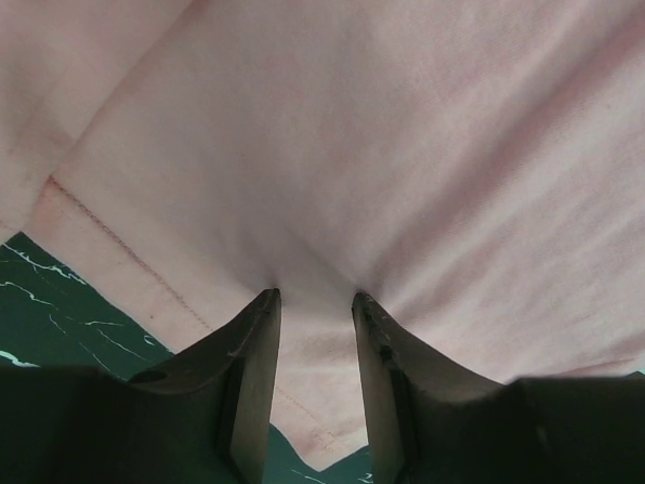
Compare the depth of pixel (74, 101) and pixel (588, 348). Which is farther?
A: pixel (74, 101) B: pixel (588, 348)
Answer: B
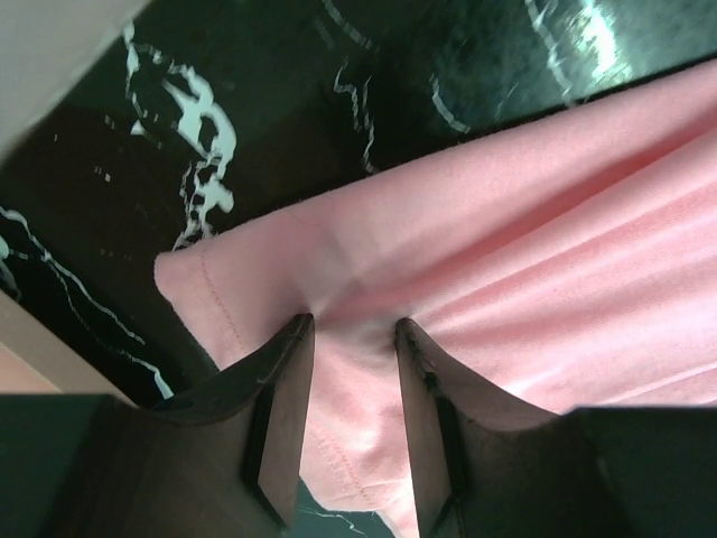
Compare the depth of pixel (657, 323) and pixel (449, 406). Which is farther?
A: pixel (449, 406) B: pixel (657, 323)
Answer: B
